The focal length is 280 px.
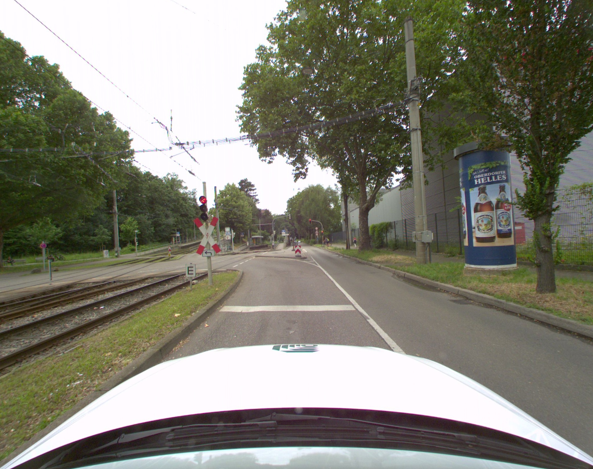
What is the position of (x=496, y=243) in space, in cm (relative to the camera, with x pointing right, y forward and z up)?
(606, 853, -28)

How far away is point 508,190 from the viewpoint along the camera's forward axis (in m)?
8.53

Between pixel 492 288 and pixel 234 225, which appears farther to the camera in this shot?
pixel 234 225

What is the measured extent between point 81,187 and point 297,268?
24.6 meters

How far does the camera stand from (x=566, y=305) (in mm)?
5068

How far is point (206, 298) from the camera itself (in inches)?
262

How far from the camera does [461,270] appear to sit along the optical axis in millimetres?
9458

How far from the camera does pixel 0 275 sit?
23.5m

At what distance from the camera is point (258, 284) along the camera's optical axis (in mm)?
9880

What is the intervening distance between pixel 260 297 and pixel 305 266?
894 centimetres

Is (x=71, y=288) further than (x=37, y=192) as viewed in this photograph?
No

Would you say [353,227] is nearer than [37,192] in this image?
No

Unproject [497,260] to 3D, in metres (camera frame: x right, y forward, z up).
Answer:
(6.07, 8.50, -0.79)

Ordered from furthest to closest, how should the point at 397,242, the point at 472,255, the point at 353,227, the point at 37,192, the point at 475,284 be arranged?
the point at 353,227 → the point at 37,192 → the point at 397,242 → the point at 472,255 → the point at 475,284

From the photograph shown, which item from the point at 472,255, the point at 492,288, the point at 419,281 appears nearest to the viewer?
the point at 492,288

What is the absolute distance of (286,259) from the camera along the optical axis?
22410 millimetres

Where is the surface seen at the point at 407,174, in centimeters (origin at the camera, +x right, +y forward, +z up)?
(688, 1743, 368)

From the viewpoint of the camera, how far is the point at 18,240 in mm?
44305

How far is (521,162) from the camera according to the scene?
6.21 metres

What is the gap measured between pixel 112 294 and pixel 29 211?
24670 mm

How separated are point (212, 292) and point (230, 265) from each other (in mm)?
11116

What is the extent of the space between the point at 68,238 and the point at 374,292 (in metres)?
61.2

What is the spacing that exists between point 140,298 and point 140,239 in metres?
57.6
